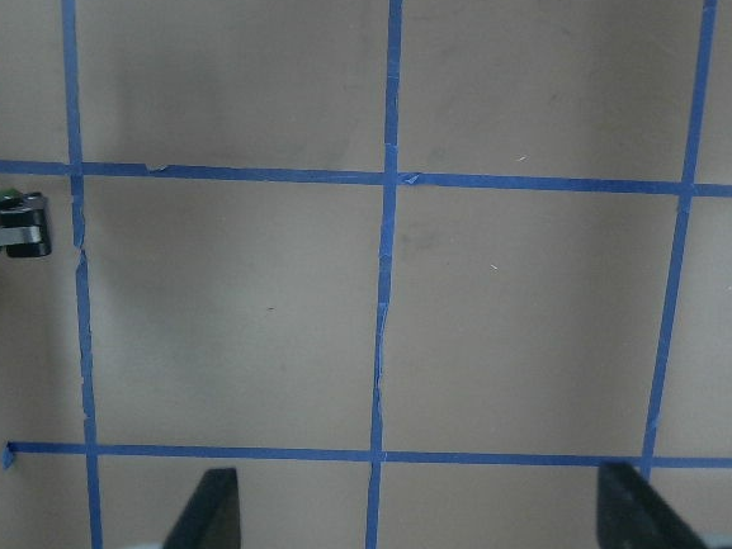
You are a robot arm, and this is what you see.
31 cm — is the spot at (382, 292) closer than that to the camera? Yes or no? No
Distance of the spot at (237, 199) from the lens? Approximately 46.1 cm
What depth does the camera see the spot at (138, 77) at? Approximately 44.1 cm
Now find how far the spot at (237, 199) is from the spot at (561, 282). Approximately 26.8 cm
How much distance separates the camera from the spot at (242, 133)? Approximately 45.1 cm
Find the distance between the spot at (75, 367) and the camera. Approximately 48.8 cm
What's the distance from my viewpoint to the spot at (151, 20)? Approximately 43.2 cm
